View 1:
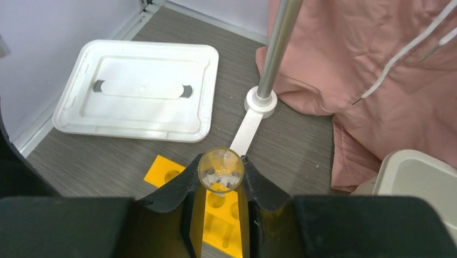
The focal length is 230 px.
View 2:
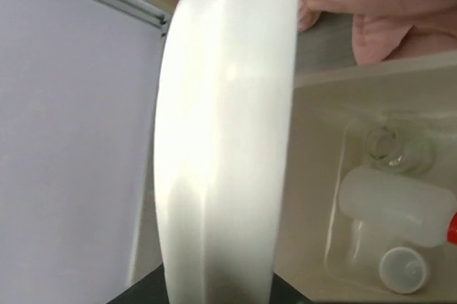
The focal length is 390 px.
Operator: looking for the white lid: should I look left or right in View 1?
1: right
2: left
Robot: 2: left
